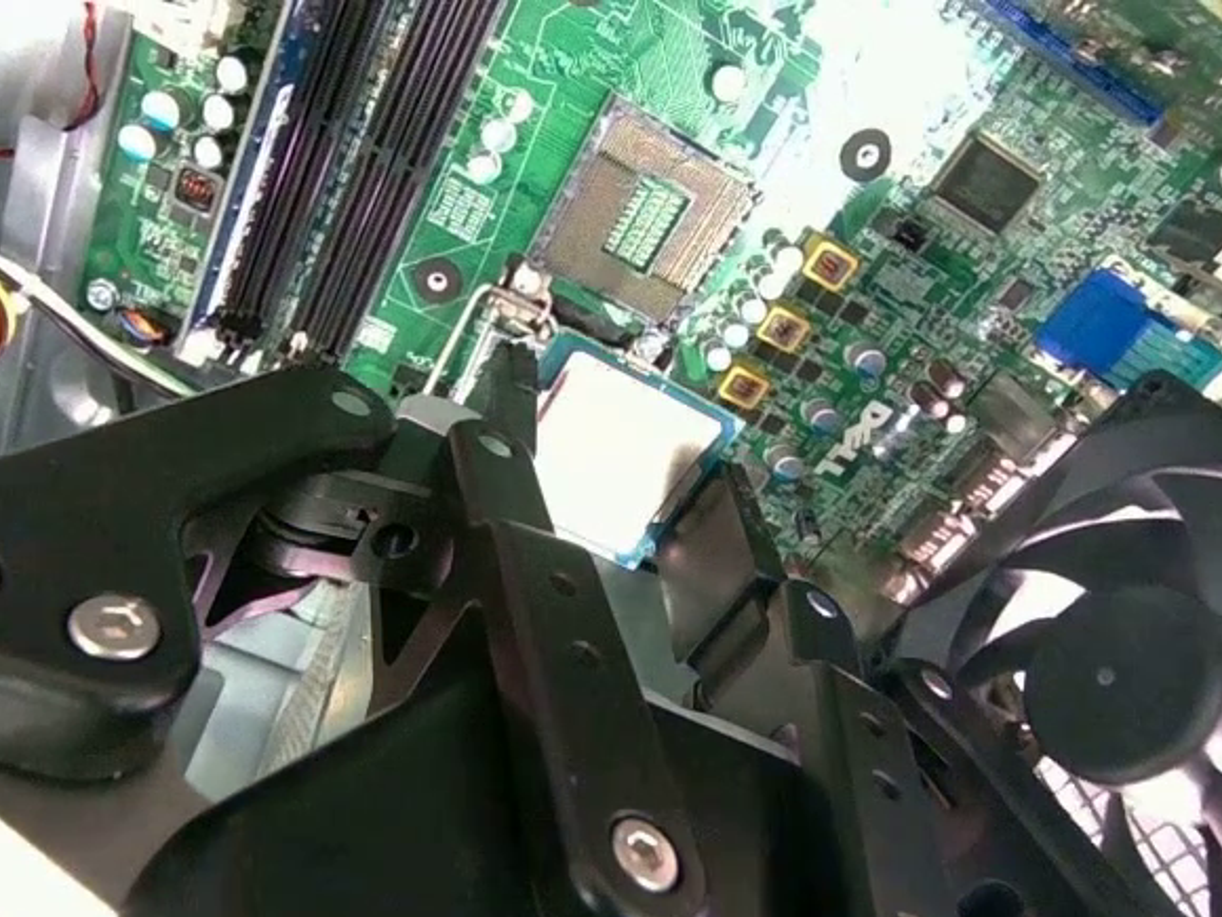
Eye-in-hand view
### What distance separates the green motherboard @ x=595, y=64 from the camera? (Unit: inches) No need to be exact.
Its depth is about 7 inches.

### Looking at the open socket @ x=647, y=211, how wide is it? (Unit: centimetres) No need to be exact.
Somewhere near 4 centimetres.

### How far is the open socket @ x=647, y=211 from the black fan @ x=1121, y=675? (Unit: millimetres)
Looks like 138 millimetres.

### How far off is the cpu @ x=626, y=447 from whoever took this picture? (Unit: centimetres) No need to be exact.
Approximately 15 centimetres.

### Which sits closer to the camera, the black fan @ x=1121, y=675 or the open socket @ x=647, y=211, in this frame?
The black fan is closest.

